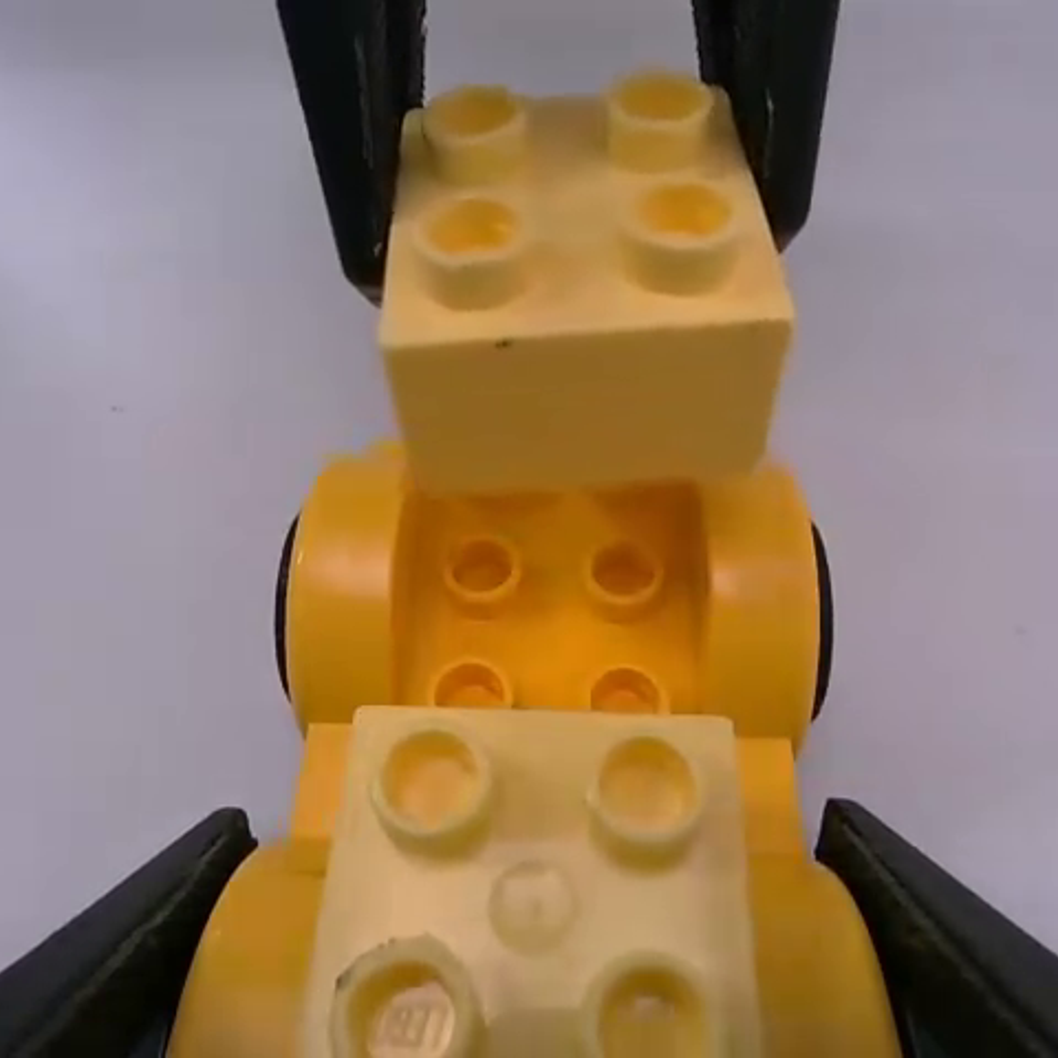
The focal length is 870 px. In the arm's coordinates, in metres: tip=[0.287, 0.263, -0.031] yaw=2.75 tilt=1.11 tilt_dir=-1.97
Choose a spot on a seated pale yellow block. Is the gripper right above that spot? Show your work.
Seated pale yellow block: at (530, 862)
Where the gripper would land: (538, 856)
Error right in the image ≈ -0.002 m
Error up in the image ≈ -0.009 m
Image right, in the arm's axes = (cos(yaw), sin(yaw)) = (cos(2.75), sin(2.75)) = (-0.924, 0.382)
Image up, in the arm's axes = (-sin(yaw), cos(yaw)) = (-0.382, -0.924)
Move = error right × image right + error up × image up = -0.002 × (-0.924, 0.382) + (-0.009) × (-0.382, -0.924) = (0.005, 0.008) m
New position = tip + move = (0.287, 0.263) + (0.005, 0.008) = (0.292, 0.271) m
Distance to move = √(0.005² + 0.008²) = 0.009 m
Lined up (within 0.02 m)? 0.009 < 0.02, so yes
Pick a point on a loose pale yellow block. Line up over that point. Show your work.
Loose pale yellow block: at (585, 395)
Where the gripper would land: (538, 856)
Error right in the image ≈ 0.004 m
Error up in the image ≈ 0.022 m
Image right, in the arm's axes = (cos(yaw), sin(yaw)) = (cos(2.75), sin(2.75)) = (-0.924, 0.382)
Image up, in the arm's axes = (-sin(yaw), cos(yaw)) = (-0.382, -0.924)
Move = error right × image right + error up × image up = 0.004 × (-0.924, 0.382) + 0.022 × (-0.382, -0.924) = (-0.012, -0.019) m
New position = tip + move = (0.287, 0.263) + (-0.012, -0.019) = (0.275, 0.244) m
Distance to move = √((-0.012)² + (-0.019)²) = 0.022 m
Already lined up (within 0.02 m)? 0.022 ≥ 0.02, so no
